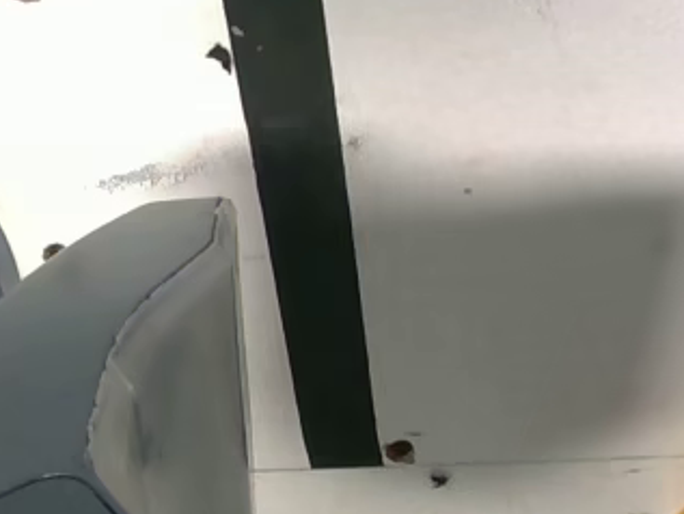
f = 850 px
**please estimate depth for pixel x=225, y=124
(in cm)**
18.5

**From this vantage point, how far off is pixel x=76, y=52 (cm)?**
17.7

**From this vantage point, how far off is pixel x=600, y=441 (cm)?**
22.8

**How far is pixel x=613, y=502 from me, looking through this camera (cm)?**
23.8

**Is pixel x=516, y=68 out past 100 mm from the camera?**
Yes

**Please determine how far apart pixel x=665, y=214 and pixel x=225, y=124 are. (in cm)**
9.8

